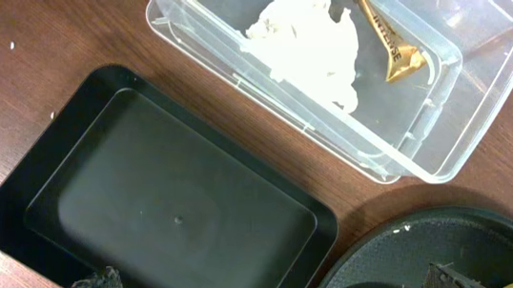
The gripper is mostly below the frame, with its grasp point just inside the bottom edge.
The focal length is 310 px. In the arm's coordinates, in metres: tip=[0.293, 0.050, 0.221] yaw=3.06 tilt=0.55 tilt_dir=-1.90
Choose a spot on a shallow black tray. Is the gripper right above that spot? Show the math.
Shallow black tray: pixel (179, 219)
Spot straight below the gripper: (241, 221)
Offset right in the picture ≈ -0.062 m
Offset up in the picture ≈ 0.002 m
Picture right, in the arm's axes = (cos(yaw), sin(yaw)) = (cos(3.06), sin(3.06)) = (-0.997, 0.082)
Picture up, in the arm's axes = (-sin(yaw), cos(yaw)) = (-0.082, -0.997)
Move = offset right · picture right + offset up · picture up = -0.062 · (-0.997, 0.082) + 0.002 · (-0.082, -0.997) = (0.062, -0.007) m
Goal = tip + move = (0.293, 0.050) + (0.062, -0.007) = (0.355, 0.043) m
Length of the move = √(0.062² + (-0.007)²) = 0.062 m
Lined up (within 0.02 m)? 0.062 ≥ 0.02, so no
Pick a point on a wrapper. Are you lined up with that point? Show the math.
Wrapper: pixel (392, 47)
Spot straight below the gripper: (241, 221)
Offset right in the picture ≈ 0.154 m
Offset up in the picture ≈ 0.186 m
Picture right, in the arm's axes = (cos(yaw), sin(yaw)) = (cos(3.06), sin(3.06)) = (-0.997, 0.082)
Picture up, in the arm's axes = (-sin(yaw), cos(yaw)) = (-0.082, -0.997)
Move = offset right · picture right + offset up · picture up = 0.154 · (-0.997, 0.082) + 0.186 · (-0.082, -0.997) = (-0.169, -0.173) m
Goal = tip + move = (0.293, 0.050) + (-0.169, -0.173) = (0.124, -0.123) m
Length of the move = √((-0.169)² + (-0.173)²) = 0.242 m
Lined up (within 0.02 m)? 0.242 ≥ 0.02, so no
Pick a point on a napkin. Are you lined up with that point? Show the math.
Napkin: pixel (308, 43)
Spot straight below the gripper: (241, 221)
Offset right in the picture ≈ 0.062 m
Offset up in the picture ≈ 0.183 m
Picture right, in the arm's axes = (cos(yaw), sin(yaw)) = (cos(3.06), sin(3.06)) = (-0.997, 0.082)
Picture up, in the arm's axes = (-sin(yaw), cos(yaw)) = (-0.082, -0.997)
Move = offset right · picture right + offset up · picture up = 0.062 · (-0.997, 0.082) + 0.183 · (-0.082, -0.997) = (-0.077, -0.177) m
Goal = tip + move = (0.293, 0.050) + (-0.077, -0.177) = (0.216, -0.127) m
Length of the move = √((-0.077)² + (-0.177)²) = 0.193 m
Lined up (within 0.02 m)? 0.193 ≥ 0.02, so no
